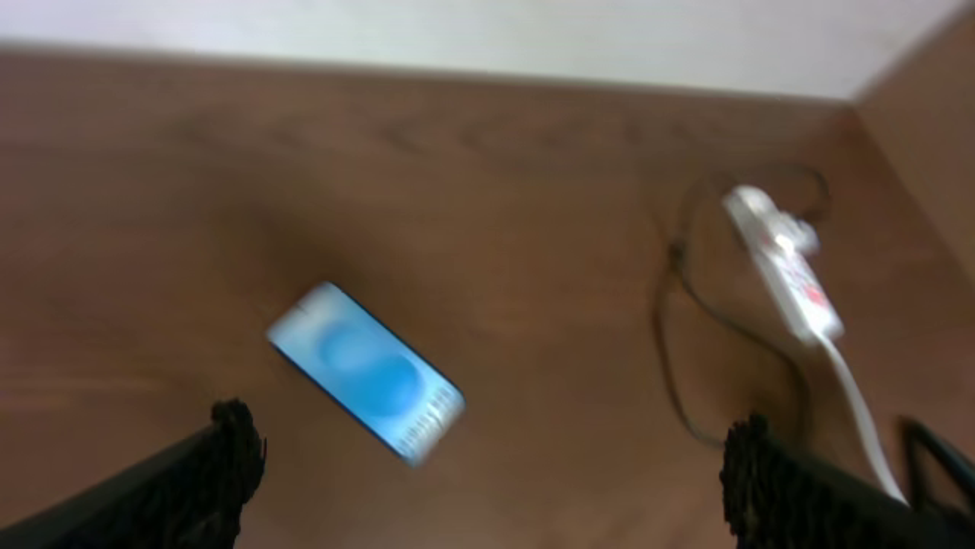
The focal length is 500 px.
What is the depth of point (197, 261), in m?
0.420
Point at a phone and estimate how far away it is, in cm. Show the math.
Position in the image: (340, 345)
Edge pixels: (296, 308), (442, 433)
Apparent size = √((442 − 296)² + (433 − 308)²) = 192 px
Actual size ≈ 16.4 cm
Depth = focal length × actual size / apparent size = 500 × 16.4 / 192 = 42.7 cm
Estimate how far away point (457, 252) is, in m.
0.506
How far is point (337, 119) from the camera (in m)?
0.531
